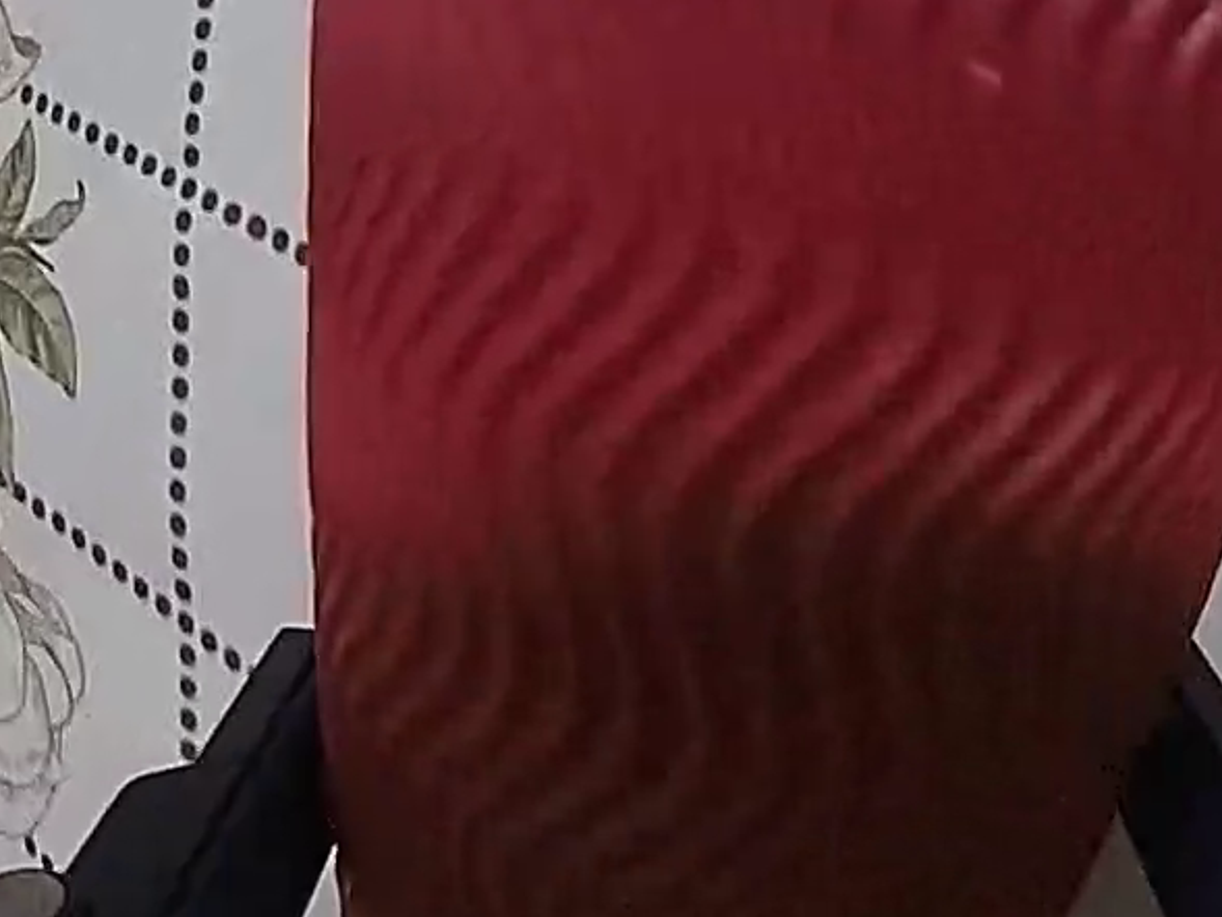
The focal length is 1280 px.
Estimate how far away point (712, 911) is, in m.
0.078
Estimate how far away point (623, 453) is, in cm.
7.1
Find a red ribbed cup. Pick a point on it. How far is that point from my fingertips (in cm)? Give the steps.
Where the fingertips would meet: pixel (725, 635), depth ≈ 13.1 cm
Red ribbed cup: pixel (816, 258), depth ≈ 6.7 cm
Ahead = object depth - fingertip depth = 6.7 - 13.1 = -6.4 cm
Right of the fingertips ≈ 0.5 cm
Down from the fingertips ≈ -3.7 cm
Total distance = √(ahead² + right² + down²) = √((-6.4)² + 0.5² + (-3.7)²) = 7.4 cm
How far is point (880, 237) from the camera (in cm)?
6.7
